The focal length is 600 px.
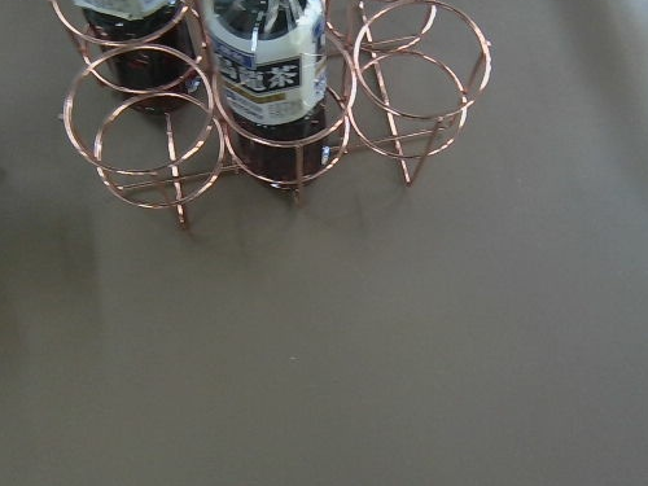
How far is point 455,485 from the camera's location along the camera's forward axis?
41.8cm

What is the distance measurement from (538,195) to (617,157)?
0.257ft

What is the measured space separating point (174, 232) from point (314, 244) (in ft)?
0.349

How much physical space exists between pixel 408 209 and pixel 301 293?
4.25 inches

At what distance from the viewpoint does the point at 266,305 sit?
450mm

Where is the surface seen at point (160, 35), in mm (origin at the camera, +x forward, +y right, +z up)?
(429, -114, 145)

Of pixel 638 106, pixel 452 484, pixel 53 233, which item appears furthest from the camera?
pixel 638 106

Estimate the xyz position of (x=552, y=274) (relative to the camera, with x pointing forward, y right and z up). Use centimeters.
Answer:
(46.3, 17.9, -2.4)

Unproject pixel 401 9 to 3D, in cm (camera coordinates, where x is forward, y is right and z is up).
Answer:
(52.5, 6.7, 20.3)

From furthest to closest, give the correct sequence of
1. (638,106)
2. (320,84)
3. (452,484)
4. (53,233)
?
(638,106) > (53,233) > (452,484) > (320,84)

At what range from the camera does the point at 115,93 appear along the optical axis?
0.495 metres

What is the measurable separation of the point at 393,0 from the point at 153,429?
386 mm

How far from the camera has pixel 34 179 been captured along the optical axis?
18.61 inches

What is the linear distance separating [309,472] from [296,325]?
0.338 feet

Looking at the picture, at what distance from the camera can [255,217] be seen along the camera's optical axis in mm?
469

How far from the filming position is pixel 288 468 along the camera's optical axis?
0.419 m

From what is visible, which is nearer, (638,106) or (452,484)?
(452,484)

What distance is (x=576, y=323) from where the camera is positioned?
17.82 inches

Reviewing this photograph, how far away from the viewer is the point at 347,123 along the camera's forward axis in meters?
0.479

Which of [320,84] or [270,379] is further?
[270,379]

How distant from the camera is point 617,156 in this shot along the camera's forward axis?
49.2 centimetres

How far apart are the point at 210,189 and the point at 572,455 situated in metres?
0.335

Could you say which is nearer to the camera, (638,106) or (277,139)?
(277,139)
